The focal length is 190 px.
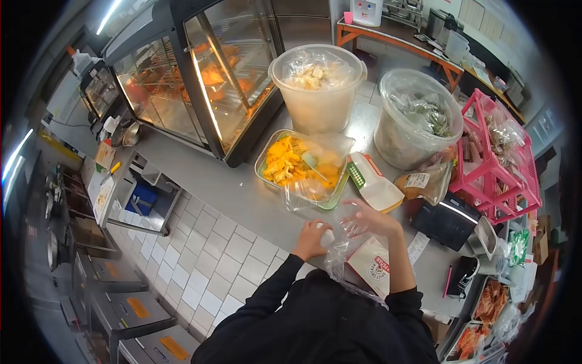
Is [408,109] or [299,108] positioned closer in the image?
[408,109]

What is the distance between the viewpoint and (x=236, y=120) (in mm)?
596

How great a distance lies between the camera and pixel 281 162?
61.8 cm

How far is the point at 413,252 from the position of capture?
49.1 cm

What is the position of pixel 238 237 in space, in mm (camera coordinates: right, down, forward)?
(-385, 389, 1404)

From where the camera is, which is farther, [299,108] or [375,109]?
[375,109]

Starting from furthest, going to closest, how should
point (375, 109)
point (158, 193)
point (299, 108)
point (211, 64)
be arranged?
1. point (158, 193)
2. point (375, 109)
3. point (299, 108)
4. point (211, 64)

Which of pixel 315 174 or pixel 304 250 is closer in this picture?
pixel 304 250

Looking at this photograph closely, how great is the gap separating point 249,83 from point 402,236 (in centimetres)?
65.0

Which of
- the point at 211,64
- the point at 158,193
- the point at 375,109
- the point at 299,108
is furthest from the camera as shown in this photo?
the point at 158,193

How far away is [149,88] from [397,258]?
1.183 m

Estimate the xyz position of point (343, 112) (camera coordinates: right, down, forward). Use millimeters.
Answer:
(194, -262, 590)

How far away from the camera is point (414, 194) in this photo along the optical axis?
468mm

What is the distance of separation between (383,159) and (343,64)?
370 mm

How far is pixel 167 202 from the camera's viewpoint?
1.423 m

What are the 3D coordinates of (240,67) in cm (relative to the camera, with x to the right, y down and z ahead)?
(-15.0, -38.6, 49.3)

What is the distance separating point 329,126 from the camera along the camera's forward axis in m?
0.620

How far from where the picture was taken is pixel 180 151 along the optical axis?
813mm

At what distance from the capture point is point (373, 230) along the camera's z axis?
0.387 meters

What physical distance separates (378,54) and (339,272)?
237.4 cm

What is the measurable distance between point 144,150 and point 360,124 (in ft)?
3.951

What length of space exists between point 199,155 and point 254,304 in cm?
66.3

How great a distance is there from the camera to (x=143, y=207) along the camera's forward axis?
128.7cm
